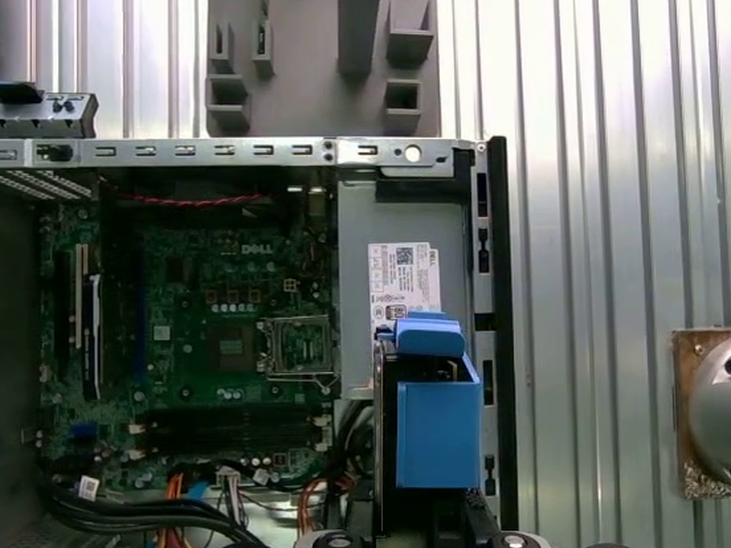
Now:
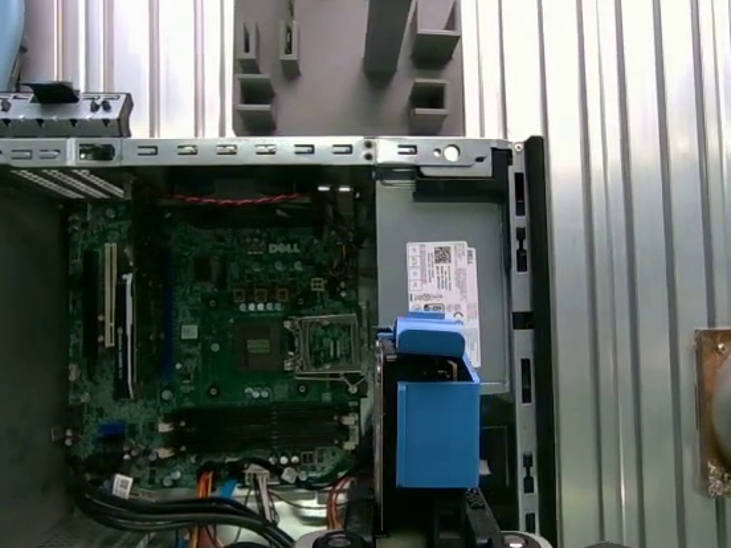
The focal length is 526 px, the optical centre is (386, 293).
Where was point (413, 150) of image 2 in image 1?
[374, 150]
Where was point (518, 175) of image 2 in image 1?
[480, 175]
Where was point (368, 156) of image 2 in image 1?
[328, 157]
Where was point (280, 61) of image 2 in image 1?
[253, 61]
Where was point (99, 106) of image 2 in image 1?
[62, 107]
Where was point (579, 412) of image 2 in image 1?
[555, 413]
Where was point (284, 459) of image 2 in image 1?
[255, 461]
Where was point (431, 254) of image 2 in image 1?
[392, 255]
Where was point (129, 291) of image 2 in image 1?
[96, 293]
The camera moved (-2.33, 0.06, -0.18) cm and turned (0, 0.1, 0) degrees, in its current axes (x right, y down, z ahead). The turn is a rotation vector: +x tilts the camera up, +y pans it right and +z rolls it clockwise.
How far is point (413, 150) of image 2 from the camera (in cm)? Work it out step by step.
In image 1: (374, 150)
Lens distortion: small
Corrected for the turn = (374, 150) rotated by (0, -0.1, 0) degrees = (373, 150)
Disparity in x = 373 − 413 = -40 px
Pixels from centre = 373 − 386 = -13 px
Depth = (focal length × move right − pixels from centre × move ahead) ÷ disparity = (526 × (-2.33) − (-13) × (-0.18)) ÷ (-40) = (-1225.58 − 2.34) ÷ (-40) = -1227.92 ÷ (-40) = 30.7 cm
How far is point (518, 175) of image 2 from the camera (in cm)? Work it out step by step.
In image 1: (480, 175)
Lens distortion: small
Corrected for the turn = (480, 175) rotated by (0, -0.1, 0) degrees = (479, 175)
Disparity in x = 479 − 518 = -39 px
Pixels from centre = 479 − 386 = 93 px
Depth = (focal length × move right − pixels from centre × move ahead) ÷ disparity = (526 × (-2.33) − 93 × (-0.18)) ÷ (-39) = (-1225.58 − (-16.74)) ÷ (-39) = -1208.84 ÷ (-39) = 31.0 cm
